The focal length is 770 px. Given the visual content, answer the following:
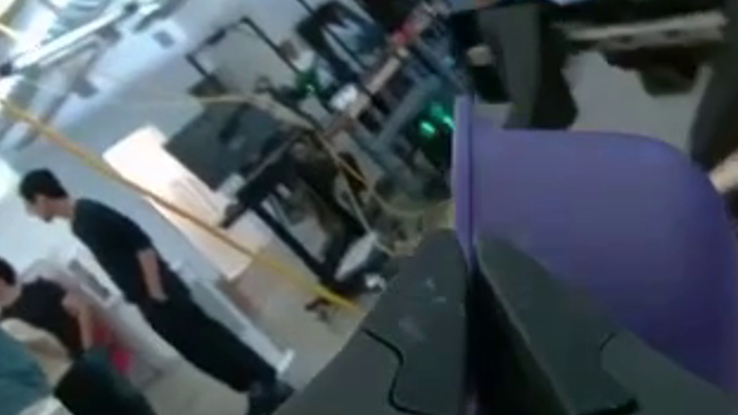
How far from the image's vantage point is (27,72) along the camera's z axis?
16.792ft

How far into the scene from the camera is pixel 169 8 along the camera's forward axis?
5.334 meters

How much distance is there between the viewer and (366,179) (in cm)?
522.5

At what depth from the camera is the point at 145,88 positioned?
526.6 cm

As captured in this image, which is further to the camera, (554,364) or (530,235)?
(530,235)

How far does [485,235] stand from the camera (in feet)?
0.342

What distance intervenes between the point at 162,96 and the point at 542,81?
523.4 centimetres

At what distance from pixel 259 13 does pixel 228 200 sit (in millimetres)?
1430

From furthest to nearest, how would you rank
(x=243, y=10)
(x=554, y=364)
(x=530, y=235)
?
1. (x=243, y=10)
2. (x=530, y=235)
3. (x=554, y=364)

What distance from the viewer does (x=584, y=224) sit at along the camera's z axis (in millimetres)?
117

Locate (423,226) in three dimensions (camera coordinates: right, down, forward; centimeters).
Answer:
(35.1, 11.3, 492.7)

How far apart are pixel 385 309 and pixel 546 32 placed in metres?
0.259

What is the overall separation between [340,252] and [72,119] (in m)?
2.018

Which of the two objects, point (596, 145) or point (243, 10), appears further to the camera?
point (243, 10)

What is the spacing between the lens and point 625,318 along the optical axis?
11.1 centimetres

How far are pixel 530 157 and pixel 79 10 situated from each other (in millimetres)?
5614

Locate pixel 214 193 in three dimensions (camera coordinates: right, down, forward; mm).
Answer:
(-974, -98, 4913)

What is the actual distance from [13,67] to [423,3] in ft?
9.264

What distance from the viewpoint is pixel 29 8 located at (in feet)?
16.365

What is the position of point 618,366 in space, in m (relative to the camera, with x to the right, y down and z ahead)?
(0.022, 0.014, 0.067)

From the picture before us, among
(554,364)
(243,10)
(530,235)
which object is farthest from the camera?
(243,10)

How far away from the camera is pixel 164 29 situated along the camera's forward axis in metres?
5.317
